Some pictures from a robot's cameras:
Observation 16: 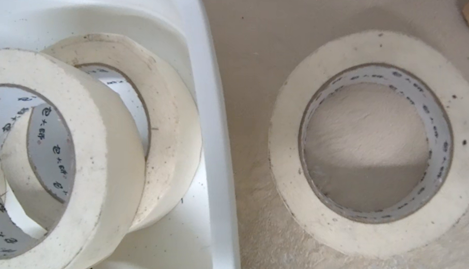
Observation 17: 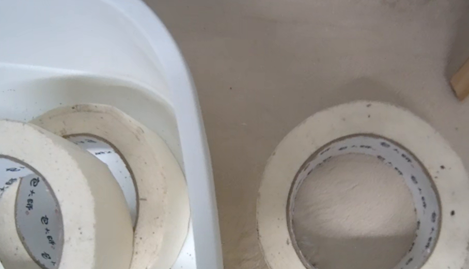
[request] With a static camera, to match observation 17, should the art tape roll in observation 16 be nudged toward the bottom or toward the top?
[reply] toward the bottom
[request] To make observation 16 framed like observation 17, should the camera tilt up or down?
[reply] up
